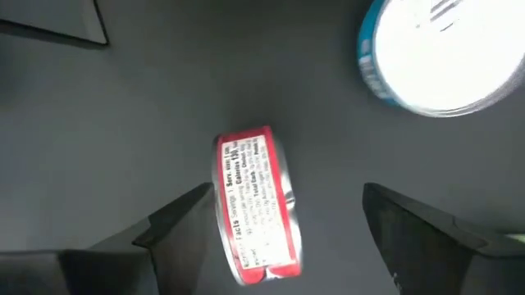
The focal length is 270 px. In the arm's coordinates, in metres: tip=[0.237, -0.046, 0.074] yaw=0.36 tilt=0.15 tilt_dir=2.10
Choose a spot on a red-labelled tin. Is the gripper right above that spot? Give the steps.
Red-labelled tin: at (254, 209)
Spot straight below the gripper: (289, 193)
Error right in the picture: about -0.014 m
Error up in the picture: about -0.005 m
Picture right, in the arm's axes = (cos(yaw), sin(yaw)) = (cos(0.36), sin(0.36)) = (0.936, 0.352)
Picture up, in the arm's axes = (-sin(yaw), cos(yaw)) = (-0.352, 0.936)
Move = error right * picture right + error up * picture up = -0.014 * (0.936, 0.352) + (-0.005) * (-0.352, 0.936) = (-0.011, -0.010) m
New position = tip + move = (0.237, -0.046) + (-0.011, -0.010) = (0.226, -0.056) m
Distance to move = sqrt((-0.011)^2 + (-0.010)^2) = 0.015 m
Lined up (within 0.02 m)? 0.015 < 0.02, so yes
